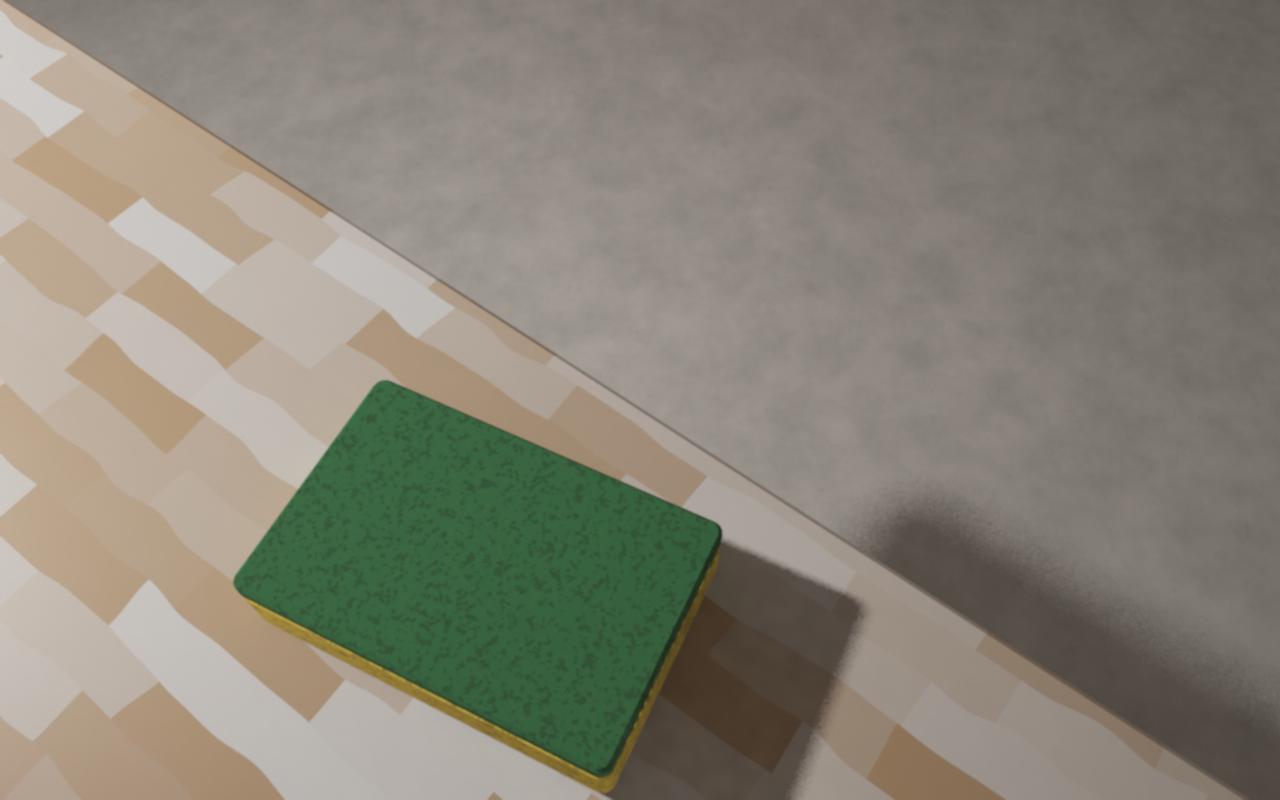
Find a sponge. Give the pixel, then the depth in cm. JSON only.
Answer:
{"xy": [487, 579], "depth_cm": 25.4}

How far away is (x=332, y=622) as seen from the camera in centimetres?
24.8

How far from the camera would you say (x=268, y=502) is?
29.4 cm

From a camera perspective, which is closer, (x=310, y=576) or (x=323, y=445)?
(x=310, y=576)

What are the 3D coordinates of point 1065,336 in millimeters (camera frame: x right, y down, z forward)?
(506, -75, 1205)

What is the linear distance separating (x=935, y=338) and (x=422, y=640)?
1.05m

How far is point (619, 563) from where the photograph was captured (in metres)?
0.26

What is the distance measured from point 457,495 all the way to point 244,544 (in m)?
0.07

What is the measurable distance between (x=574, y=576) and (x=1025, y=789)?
4.90 inches

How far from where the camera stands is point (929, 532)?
3.524ft

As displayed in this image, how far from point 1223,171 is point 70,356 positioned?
1.43 metres

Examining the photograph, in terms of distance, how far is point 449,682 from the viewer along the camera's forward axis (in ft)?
0.79

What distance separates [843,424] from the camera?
114.3 cm

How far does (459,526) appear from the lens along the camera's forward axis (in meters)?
0.26

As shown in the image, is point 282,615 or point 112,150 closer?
point 282,615

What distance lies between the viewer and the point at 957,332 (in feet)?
3.96

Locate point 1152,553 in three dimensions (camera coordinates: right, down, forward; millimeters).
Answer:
(537, 161, 1062)

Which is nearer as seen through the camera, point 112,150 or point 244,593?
point 244,593
